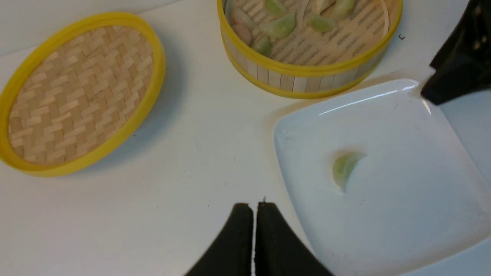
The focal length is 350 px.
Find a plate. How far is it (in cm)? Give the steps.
Position in the image: (408, 217)
Opposite edges: (296, 212), (465, 149)
Size in the image = √((465 - 296)² + (212 - 149)²) = 180 px
True size ≈ 24.1 cm
Depth = focal length × true size / size in the image = 350 × 24.1 / 180 = 46.9 cm
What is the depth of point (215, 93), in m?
0.515
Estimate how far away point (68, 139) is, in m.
0.461
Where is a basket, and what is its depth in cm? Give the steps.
Position in the image: (79, 95)
Opposite edges: (8, 164), (150, 27)
Size in the image = √((150 - 8)² + (164 - 27)²) = 197 px
True size ≈ 25.7 cm
Depth = focal length × true size / size in the image = 350 × 25.7 / 197 = 45.7 cm
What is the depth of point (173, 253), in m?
0.429
